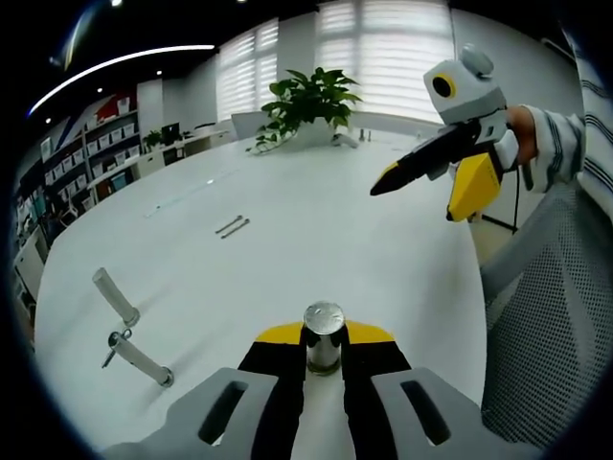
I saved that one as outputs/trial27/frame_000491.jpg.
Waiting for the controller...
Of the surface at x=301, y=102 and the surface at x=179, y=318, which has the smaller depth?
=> the surface at x=179, y=318
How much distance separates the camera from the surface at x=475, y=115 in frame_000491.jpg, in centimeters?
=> 12.3 cm
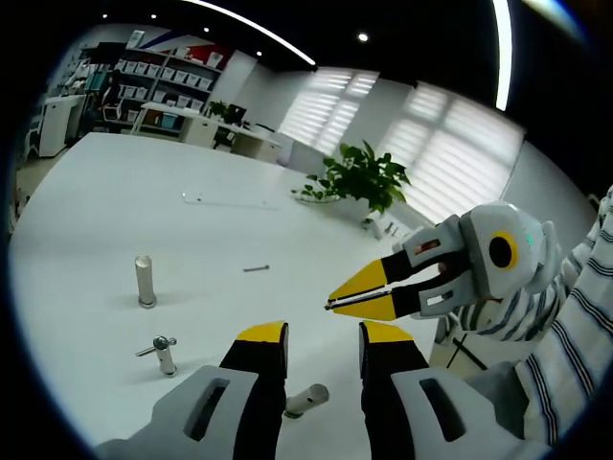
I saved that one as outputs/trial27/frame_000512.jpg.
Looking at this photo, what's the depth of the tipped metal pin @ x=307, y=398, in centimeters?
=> 12.8 cm
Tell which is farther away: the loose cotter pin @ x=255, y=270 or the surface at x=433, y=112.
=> the surface at x=433, y=112
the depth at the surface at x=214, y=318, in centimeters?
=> 21.2 cm
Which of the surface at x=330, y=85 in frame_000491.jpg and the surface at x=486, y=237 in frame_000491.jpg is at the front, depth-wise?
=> the surface at x=330, y=85 in frame_000491.jpg
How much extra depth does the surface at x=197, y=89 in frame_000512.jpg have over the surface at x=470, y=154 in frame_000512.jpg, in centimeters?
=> 122.2 cm
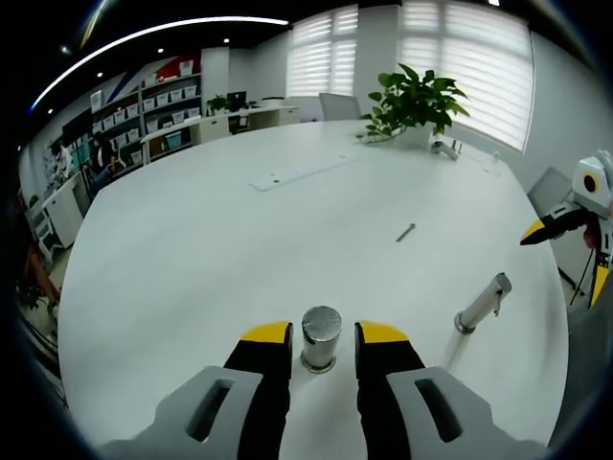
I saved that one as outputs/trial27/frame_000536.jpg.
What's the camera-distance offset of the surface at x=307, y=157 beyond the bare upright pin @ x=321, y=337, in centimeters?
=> 40.8 cm
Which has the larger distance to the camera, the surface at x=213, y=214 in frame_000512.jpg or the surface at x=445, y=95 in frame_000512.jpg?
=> the surface at x=445, y=95 in frame_000512.jpg
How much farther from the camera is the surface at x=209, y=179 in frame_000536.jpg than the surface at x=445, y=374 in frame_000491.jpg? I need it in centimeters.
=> 26.8 cm
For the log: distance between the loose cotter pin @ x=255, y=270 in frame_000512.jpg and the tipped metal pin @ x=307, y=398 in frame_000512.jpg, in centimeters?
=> 23.8 cm
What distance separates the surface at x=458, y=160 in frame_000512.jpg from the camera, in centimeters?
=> 192.4 cm
